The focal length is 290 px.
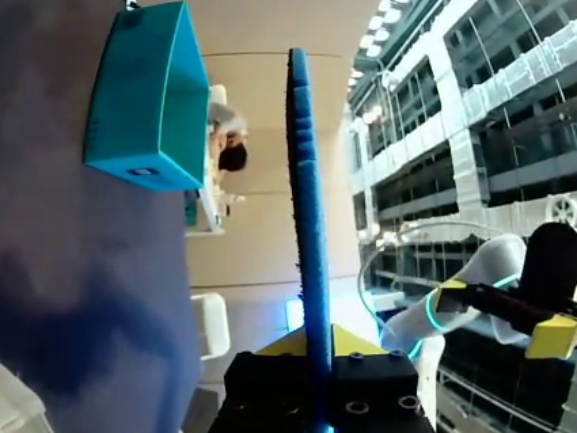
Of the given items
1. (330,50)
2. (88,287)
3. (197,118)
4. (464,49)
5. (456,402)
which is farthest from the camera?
(456,402)

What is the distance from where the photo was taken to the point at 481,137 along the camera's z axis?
426.8 centimetres

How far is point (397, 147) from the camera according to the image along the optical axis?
19.664 feet

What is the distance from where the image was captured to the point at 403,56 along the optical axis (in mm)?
5191

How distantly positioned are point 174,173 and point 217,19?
6.098 ft

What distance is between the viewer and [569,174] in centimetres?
255.6

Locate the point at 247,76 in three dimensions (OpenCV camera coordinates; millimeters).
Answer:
(-393, -1242, 2345)

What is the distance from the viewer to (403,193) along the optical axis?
6.415 meters

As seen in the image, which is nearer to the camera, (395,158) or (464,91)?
(464,91)

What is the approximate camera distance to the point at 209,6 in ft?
5.159

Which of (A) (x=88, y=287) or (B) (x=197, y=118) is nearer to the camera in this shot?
(A) (x=88, y=287)

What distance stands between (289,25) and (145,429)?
237.4 centimetres

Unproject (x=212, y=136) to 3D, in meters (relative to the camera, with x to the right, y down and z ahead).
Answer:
(-0.533, -0.546, 1.885)

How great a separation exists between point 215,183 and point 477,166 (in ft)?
13.936

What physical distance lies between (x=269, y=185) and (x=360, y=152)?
5.090 meters

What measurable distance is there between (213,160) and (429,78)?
5202 mm

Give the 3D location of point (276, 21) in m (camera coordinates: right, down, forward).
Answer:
(-0.136, -1.451, 1.787)

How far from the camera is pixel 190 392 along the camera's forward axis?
77.8cm

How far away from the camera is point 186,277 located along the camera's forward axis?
39.01 inches

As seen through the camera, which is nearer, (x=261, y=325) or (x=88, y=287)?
(x=88, y=287)

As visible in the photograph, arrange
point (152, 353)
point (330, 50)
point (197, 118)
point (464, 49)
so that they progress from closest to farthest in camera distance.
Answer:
point (152, 353) → point (197, 118) → point (330, 50) → point (464, 49)

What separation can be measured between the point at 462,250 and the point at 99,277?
5.672 m

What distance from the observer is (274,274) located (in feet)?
7.881
